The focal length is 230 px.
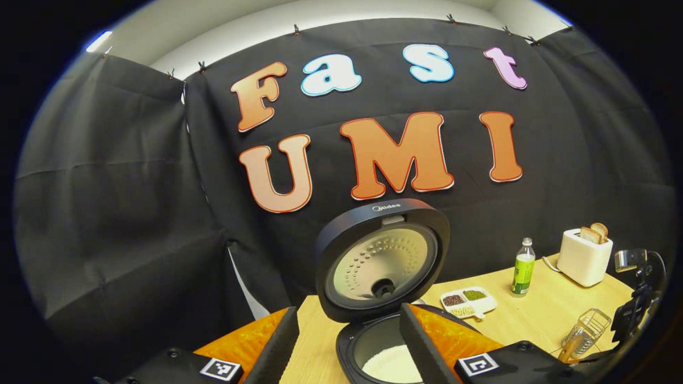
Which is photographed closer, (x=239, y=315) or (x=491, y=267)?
(x=491, y=267)

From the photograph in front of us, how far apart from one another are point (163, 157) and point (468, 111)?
3.938ft

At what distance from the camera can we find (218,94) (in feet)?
2.873

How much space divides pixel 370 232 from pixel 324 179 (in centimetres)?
53.0

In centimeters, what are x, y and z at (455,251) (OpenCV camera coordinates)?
(42.7, 24.3, 72.0)

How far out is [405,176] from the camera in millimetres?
727

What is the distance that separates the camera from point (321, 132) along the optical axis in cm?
77.6

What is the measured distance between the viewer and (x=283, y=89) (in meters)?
0.805

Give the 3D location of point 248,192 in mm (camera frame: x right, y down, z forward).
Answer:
(-408, -6, 915)

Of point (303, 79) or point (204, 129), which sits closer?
point (303, 79)

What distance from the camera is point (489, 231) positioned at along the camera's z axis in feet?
2.252

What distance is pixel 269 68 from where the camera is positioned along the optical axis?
0.818m

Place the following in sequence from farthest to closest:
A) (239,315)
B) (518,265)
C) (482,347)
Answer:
(239,315), (518,265), (482,347)

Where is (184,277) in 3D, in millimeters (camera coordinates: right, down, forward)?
(-591, 341, 611)

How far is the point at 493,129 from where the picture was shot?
659 millimetres

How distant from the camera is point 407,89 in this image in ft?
2.339

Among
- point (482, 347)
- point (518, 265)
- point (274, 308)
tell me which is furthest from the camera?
point (274, 308)

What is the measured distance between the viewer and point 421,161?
715 millimetres

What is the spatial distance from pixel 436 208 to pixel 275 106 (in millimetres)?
758

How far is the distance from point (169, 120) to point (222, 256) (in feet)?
2.576

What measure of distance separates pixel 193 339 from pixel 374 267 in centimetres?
80.3

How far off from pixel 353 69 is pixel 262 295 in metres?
1.253

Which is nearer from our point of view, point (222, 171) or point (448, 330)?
point (448, 330)
